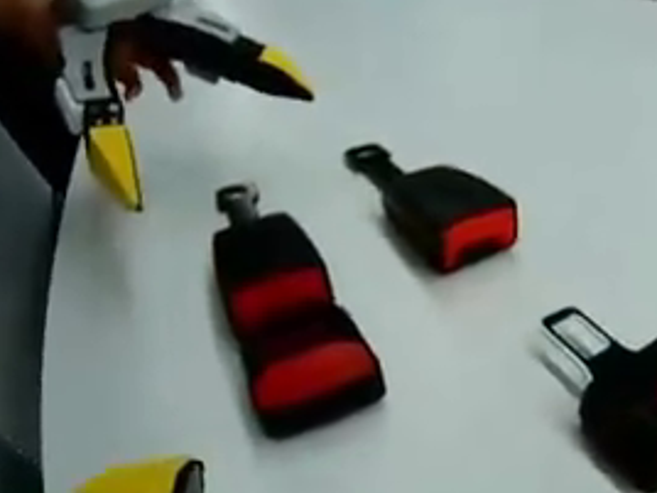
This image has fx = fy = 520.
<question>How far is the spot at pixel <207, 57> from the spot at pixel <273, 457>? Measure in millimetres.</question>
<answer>about 251 millimetres</answer>
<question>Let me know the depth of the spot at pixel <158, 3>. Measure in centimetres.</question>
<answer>about 31.9 centimetres</answer>
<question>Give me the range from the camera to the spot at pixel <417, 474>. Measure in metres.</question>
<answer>about 0.176 metres</answer>
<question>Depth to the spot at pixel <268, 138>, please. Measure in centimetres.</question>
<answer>about 43.5 centimetres</answer>
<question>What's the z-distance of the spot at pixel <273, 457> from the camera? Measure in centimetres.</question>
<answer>about 19.2 centimetres</answer>
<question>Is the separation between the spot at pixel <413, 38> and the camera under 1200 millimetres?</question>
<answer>yep</answer>
